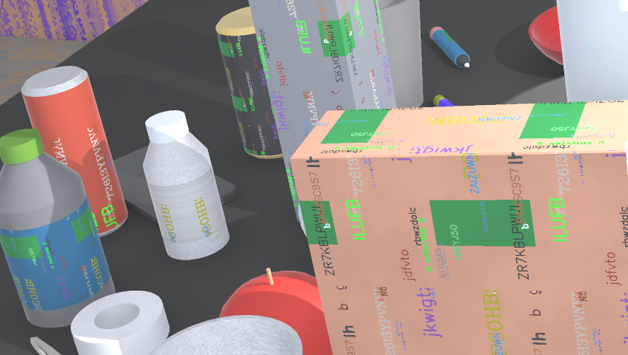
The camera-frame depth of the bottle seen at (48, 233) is 84.3 cm.
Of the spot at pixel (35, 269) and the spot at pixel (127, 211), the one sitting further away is the spot at pixel (127, 211).
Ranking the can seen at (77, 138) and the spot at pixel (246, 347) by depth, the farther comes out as the can seen at (77, 138).
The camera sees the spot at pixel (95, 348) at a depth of 81.0 cm.
